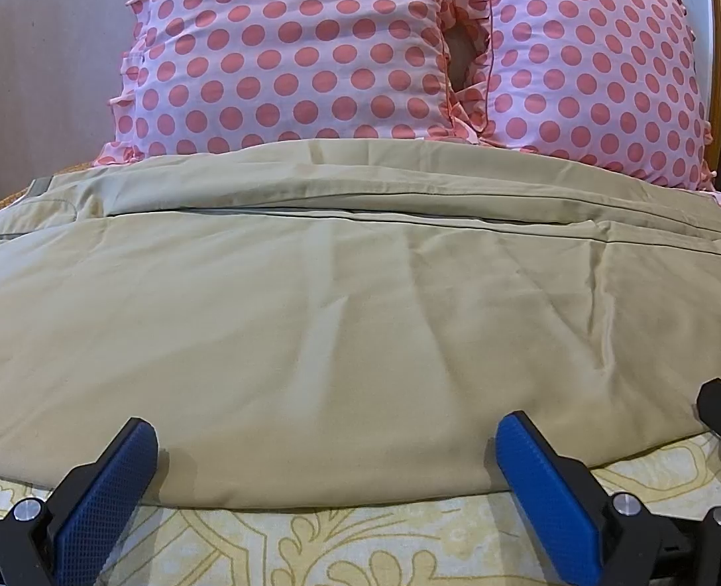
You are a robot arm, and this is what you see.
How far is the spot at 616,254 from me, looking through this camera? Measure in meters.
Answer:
0.237 m
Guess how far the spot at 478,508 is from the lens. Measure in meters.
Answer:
0.094 m
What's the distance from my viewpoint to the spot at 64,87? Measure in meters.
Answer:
0.494 m
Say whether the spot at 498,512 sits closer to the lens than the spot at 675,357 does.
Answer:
Yep
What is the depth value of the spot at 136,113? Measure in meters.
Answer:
0.435 m
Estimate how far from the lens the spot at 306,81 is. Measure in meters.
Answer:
0.423 m
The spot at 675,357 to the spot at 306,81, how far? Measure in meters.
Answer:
0.438 m
